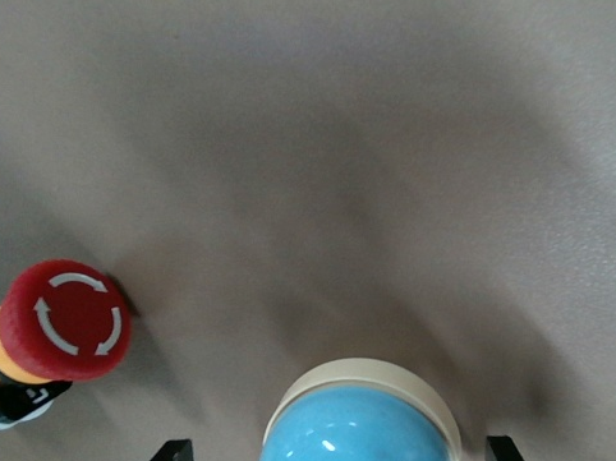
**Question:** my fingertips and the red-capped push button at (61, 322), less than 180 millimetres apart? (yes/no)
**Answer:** Yes.

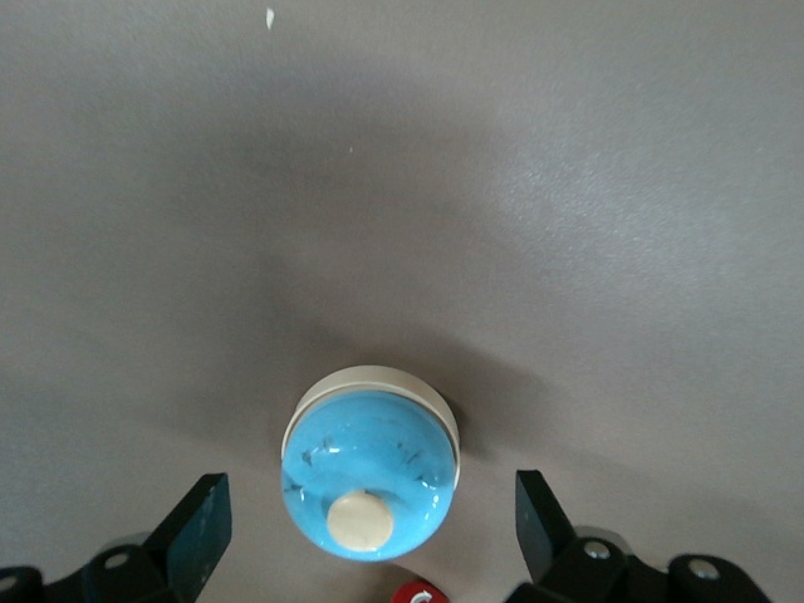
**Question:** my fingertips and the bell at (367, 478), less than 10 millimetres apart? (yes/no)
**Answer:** No.

